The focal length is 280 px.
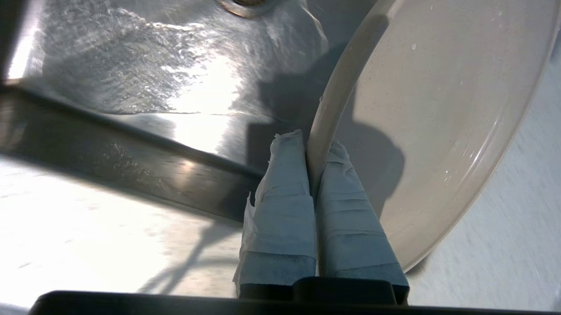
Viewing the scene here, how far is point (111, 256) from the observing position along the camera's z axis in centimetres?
20.5

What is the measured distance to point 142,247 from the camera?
0.211 metres

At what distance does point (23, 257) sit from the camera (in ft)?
0.631

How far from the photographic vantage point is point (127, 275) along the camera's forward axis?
0.683 feet

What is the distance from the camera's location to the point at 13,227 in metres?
0.191

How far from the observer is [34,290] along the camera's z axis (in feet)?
0.643

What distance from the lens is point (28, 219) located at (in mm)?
194

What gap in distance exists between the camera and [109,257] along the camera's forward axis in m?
0.204

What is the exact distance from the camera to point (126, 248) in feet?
0.681
